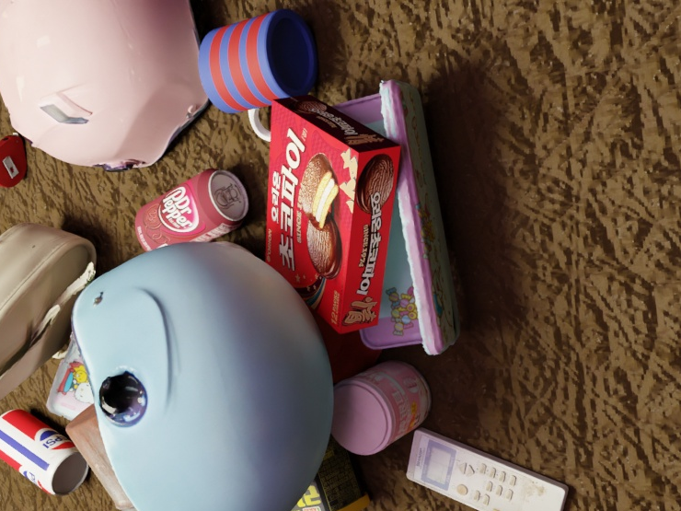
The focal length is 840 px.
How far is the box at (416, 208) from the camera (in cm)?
67.9
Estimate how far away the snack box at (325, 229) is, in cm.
69.1
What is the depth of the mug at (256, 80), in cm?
74.9
